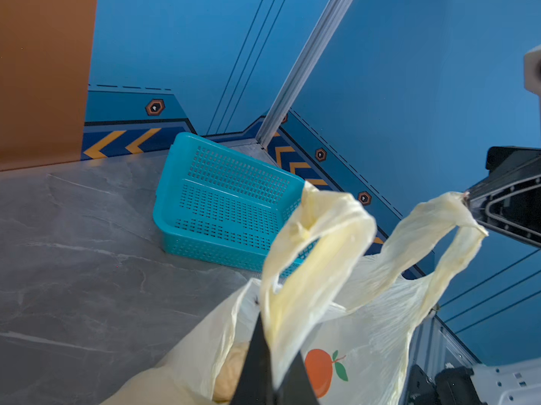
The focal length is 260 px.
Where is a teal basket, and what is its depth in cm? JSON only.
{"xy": [228, 200], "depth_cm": 64.8}
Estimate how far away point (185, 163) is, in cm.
58.9
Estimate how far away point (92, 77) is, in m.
0.446
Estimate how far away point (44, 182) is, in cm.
44.8
